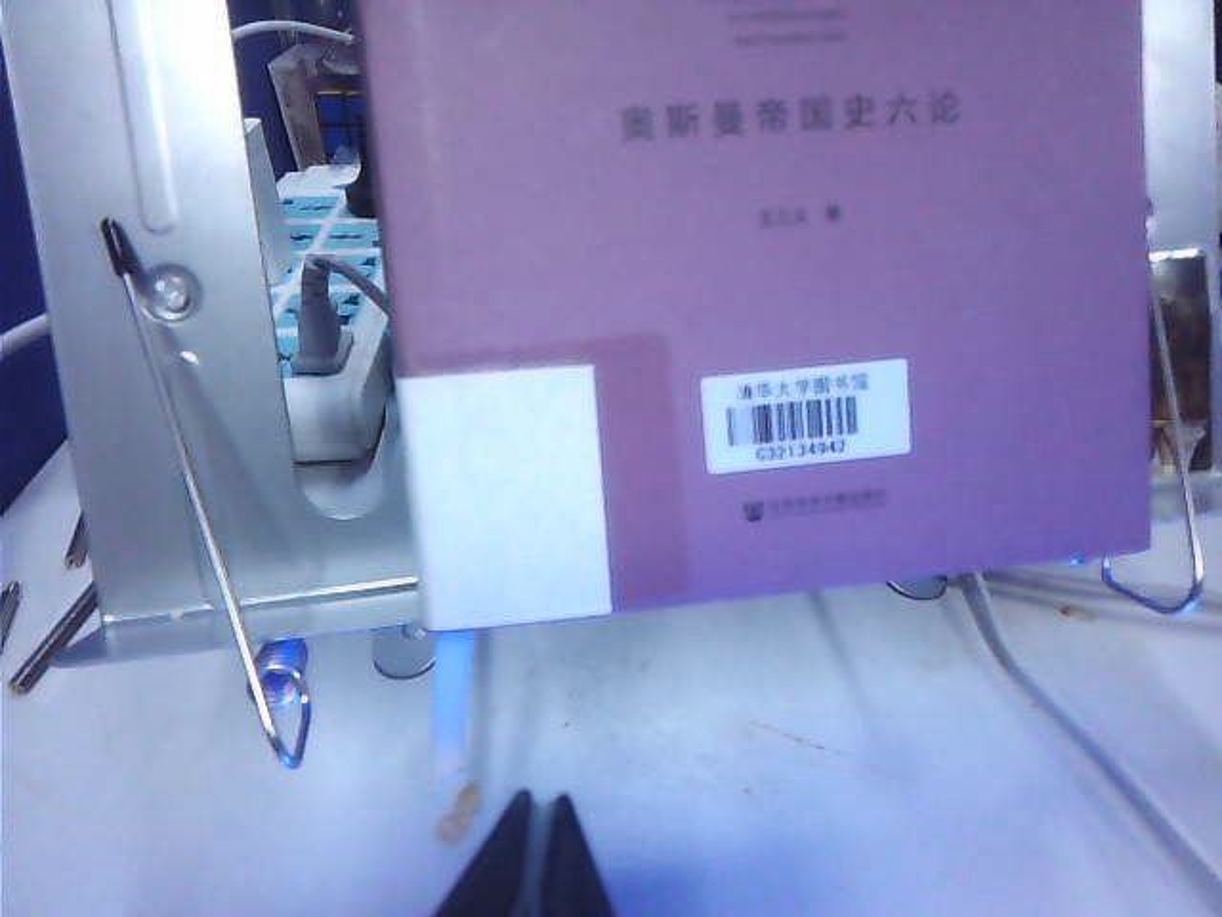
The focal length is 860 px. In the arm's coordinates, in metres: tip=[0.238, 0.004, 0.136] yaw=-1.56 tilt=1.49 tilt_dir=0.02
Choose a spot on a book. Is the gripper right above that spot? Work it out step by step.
Book: at (764, 287)
Going straight down, the gripper lands: below the image
Gap right in the image ≈ 0.034 m
Gap up in the image ≈ 0.090 m
Image right, in the arm's axes = (cos(yaw), sin(yaw)) = (cos(-1.56), sin(-1.56)) = (0.011, -1.000)
Image up, in the arm's axes = (-sin(yaw), cos(yaw)) = (1.000, 0.011)
Move = gap right × image right + gap up × image up = 0.034 × (0.011, -1.000) + 0.090 × (1.000, 0.011) = (0.090, -0.033) m
Goal = tip + move = (0.238, 0.004) + (0.090, -0.033) = (0.328, -0.029) m
Distance to move = √(0.090² + (-0.033)²) = 0.096 m
Lined up (within 0.02 m)? 0.096 ≥ 0.02, so no
